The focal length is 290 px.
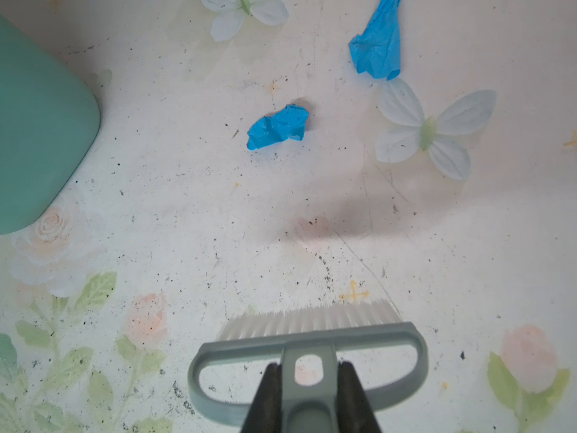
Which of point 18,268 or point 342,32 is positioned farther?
point 18,268

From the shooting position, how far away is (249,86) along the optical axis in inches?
11.96

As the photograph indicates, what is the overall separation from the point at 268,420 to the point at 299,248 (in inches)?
7.89

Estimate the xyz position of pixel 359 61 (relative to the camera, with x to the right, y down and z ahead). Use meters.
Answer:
(0.069, -0.139, 0.269)

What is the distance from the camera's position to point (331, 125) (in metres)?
0.277

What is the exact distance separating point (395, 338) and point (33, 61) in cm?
34.7

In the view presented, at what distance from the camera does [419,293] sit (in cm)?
23.5

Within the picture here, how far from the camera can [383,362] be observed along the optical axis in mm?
234

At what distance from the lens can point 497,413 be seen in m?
0.210

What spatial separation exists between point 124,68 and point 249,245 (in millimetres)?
246

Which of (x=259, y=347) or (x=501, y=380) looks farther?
(x=501, y=380)

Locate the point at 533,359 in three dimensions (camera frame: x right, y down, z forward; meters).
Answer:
(0.193, 0.105, 0.210)

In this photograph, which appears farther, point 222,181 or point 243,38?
point 243,38

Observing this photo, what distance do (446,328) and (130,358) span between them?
28.8cm

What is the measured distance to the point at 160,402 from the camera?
270 mm

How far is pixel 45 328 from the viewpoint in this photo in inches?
12.13

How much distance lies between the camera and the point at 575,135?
0.227m

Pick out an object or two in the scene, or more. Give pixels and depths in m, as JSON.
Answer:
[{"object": "grey-blue white-bristled brush", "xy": [308, 339], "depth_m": 0.097}]
